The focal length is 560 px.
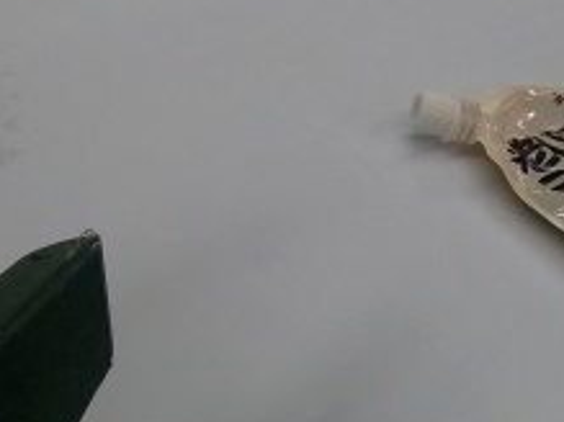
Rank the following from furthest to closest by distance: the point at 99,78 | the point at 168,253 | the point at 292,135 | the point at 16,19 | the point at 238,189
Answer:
the point at 16,19 > the point at 99,78 > the point at 292,135 > the point at 238,189 > the point at 168,253

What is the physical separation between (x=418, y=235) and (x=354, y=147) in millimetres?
55

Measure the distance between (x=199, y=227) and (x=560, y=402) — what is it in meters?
0.135

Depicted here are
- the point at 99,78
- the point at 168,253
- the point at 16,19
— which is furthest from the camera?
the point at 16,19

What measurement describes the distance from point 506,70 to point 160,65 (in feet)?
0.583

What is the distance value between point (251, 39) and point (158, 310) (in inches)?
6.95

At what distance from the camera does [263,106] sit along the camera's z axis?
0.266m

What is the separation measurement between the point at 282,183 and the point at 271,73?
8.2 cm

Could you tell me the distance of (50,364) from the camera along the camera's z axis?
75 mm

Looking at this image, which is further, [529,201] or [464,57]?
[464,57]

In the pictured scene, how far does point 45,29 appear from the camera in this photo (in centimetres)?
31.6

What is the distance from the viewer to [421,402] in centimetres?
16.4

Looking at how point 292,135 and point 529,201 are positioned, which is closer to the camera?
point 529,201

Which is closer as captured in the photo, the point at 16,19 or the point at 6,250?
the point at 6,250

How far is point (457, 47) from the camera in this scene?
0.303m

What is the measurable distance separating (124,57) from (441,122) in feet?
0.546

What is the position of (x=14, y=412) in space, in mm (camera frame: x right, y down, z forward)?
(-32, 24, 67)

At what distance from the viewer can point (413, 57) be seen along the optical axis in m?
0.296

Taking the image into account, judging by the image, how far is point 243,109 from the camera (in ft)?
0.867

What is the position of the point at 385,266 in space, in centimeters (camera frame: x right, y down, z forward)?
(3.7, 2.0, 20.0)

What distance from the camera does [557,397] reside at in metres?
0.165

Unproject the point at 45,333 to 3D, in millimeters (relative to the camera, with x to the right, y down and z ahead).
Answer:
(-31, 16, 73)

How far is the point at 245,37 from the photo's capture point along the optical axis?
0.310 m
